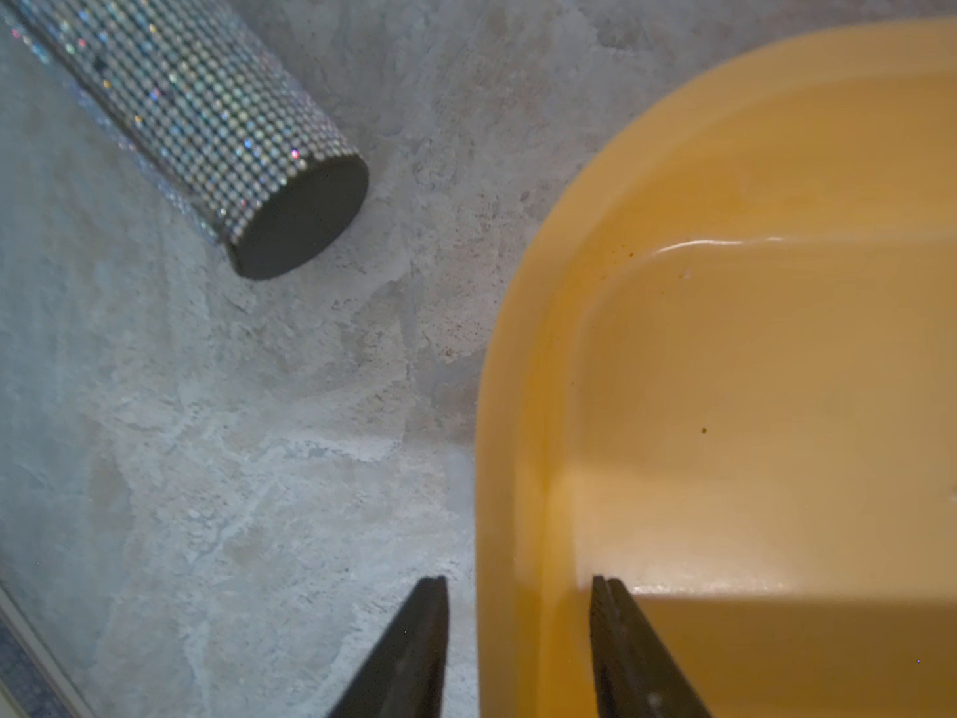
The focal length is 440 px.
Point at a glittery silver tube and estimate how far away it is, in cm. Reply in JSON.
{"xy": [168, 81], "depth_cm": 8.5}
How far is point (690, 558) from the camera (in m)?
0.124
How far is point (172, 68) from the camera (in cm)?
8.5
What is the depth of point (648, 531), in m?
0.124
